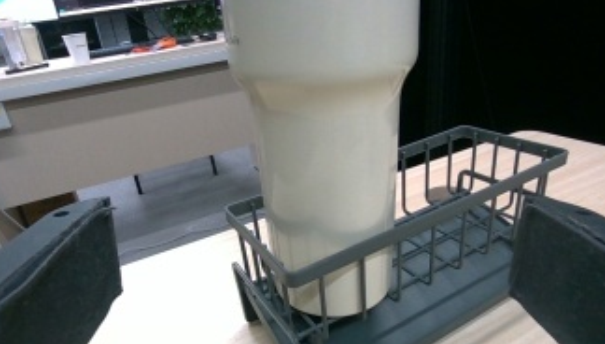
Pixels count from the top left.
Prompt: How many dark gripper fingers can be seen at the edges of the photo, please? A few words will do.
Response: Two fingers

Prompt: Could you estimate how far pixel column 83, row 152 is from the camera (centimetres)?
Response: 134

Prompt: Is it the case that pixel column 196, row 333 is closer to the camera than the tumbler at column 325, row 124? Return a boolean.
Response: False

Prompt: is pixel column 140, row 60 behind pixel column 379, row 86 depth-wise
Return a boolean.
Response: True

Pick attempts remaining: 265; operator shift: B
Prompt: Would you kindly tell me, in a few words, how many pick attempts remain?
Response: 265 pick attempts

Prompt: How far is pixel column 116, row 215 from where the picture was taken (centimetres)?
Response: 186

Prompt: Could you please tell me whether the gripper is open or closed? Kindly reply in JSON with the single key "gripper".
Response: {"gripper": "open"}

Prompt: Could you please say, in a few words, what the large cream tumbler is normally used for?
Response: Holding drinks

